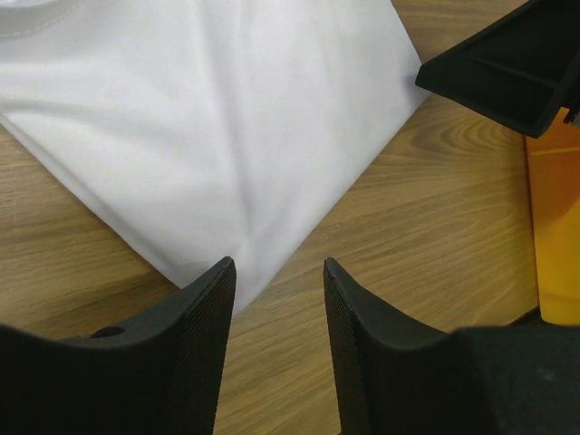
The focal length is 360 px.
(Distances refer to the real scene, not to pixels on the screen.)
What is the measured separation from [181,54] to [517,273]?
0.358 m

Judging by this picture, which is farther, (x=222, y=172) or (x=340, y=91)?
(x=340, y=91)

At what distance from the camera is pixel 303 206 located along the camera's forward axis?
0.681 feet

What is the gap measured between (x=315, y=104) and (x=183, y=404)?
0.586ft

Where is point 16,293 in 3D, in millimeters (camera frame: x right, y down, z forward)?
(-110, 28, 140)

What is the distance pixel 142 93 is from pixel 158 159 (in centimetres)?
3.0

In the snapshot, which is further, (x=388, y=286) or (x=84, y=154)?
(x=388, y=286)

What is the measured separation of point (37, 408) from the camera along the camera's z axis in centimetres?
3.9

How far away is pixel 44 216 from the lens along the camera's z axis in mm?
143

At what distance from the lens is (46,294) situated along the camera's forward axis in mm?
145

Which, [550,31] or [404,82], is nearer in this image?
[550,31]

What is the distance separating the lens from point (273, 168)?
0.651 feet

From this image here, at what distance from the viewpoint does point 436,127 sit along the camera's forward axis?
274 mm

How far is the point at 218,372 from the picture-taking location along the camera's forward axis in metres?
0.110

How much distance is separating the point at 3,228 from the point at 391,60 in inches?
9.19

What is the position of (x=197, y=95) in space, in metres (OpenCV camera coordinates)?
(-0.047, -0.062, 0.174)

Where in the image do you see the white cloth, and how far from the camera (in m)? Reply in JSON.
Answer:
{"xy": [208, 118], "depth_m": 0.178}

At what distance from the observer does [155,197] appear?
16.5 centimetres
